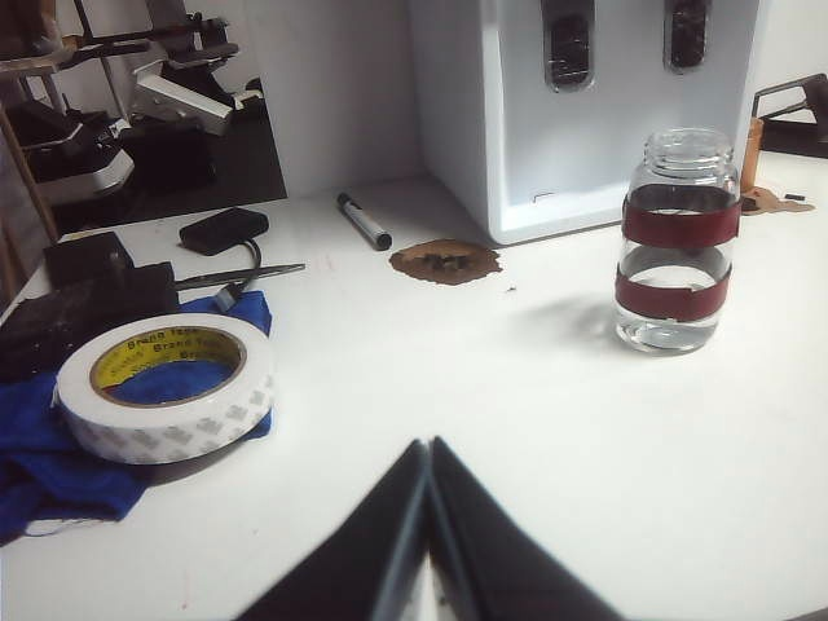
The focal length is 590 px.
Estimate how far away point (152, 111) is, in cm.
477.3
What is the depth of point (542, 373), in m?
0.380
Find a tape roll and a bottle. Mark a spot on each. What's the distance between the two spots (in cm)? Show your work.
Tape roll: at (183, 430), depth ≈ 30.4 cm
Bottle: at (682, 207), depth ≈ 32.7 cm
Gap across the image ≈ 29.2 cm
Depth gap = 32.7 - 30.4 = 2.3 cm
Distance = √(gap across the image² + depth gap²) = √(29.2² + 2.3²) = 29.3 cm
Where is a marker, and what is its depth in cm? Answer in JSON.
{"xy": [381, 238], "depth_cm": 55.9}
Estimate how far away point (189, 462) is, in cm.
33.8
